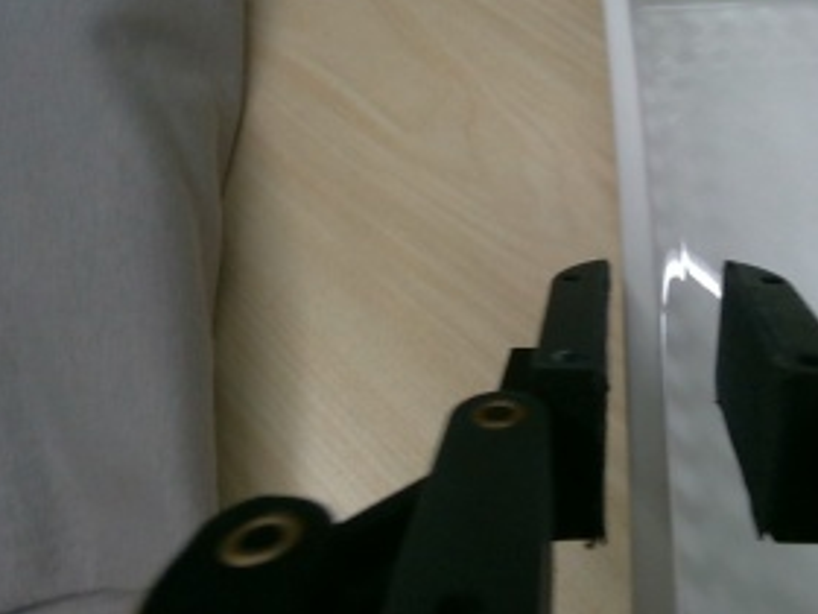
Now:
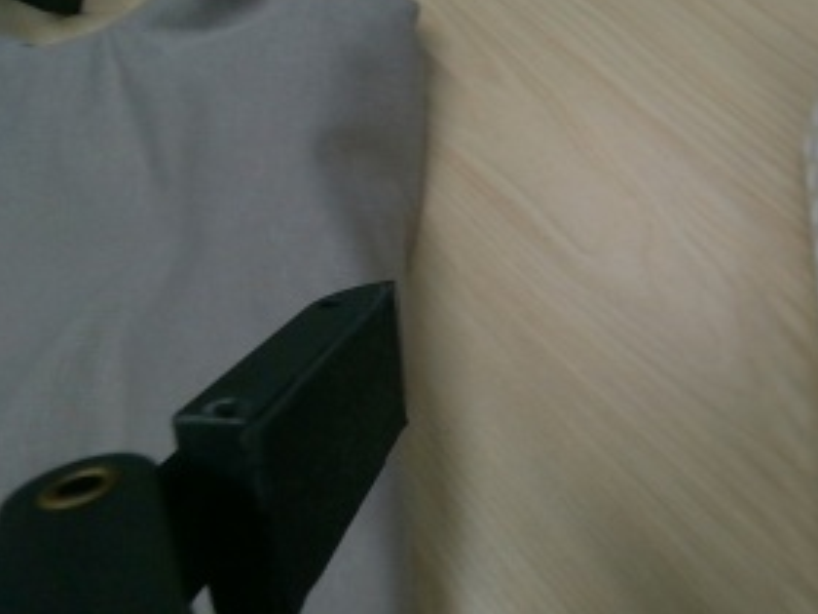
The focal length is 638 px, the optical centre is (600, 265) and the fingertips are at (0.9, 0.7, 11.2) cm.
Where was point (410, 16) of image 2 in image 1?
out of view
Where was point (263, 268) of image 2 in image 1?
[41, 149]
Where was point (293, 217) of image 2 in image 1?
[69, 98]
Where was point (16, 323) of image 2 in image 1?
out of view
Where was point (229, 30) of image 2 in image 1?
out of view
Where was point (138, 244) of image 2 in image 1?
out of view
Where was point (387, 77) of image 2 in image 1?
out of view
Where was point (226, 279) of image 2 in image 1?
[3, 163]
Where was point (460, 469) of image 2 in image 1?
[283, 338]
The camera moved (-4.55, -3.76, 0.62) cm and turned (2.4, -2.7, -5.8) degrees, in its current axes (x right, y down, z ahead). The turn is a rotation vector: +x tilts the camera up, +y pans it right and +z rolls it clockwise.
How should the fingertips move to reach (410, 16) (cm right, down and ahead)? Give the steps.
In image 1: out of view, so can't triangulate
Estimated depth ≈ 24.3 cm
Right of the camera = (x - centre x) · depth / focal length = (410 - 600) · 24.3 / 638 = -7.2 cm
Down from the camera = (y - centre y) · depth / focal length = (16 - 265) · 24.3 / 638 = -9.5 cm
Offset = (right, down, depth) - fingertips = (-7.2, -9.5, 24.3) - (0.9, 0.7, 11.2) = (-8.1, -10.2, 13.1) cm
If I closed now, would that point be between the fingertips? no
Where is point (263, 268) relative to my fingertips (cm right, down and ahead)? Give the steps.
In image 1: (41, 149)
Lens distortion: small
Corrected for the turn = (41, 149) rotated by (-2.4, 2.7, 5.8) degrees = (109, 129)
Disparity in x = 109 - 263 = -154 px
Pixels from centre = 109 - 600 = -491 px
Depth = (focal length · move right - pixels from centre · move ahead) / disparity = (638 · (-4.55) - (-491) · 0.62) / (-154) = (-2902.9 - (-304.42)) / (-154) = -2598.48 / (-154) = 16.9 cm
Right of the camera = (x - centre x) · depth / focal length = (263 - 600) · 16.9 / 638 = -8.9 cm
Down from the camera = (y - centre y) · depth / focal length = (268 - 265) · 16.9 / 638 = 0.1 cm
Offset = (right, down, depth) - fingertips = (-8.9, 0.1, 16.9) - (0.9, 0.7, 11.2) = (-9.8, -0.6, 5.7) cm
If I closed now, would that point be between the fingertips? no
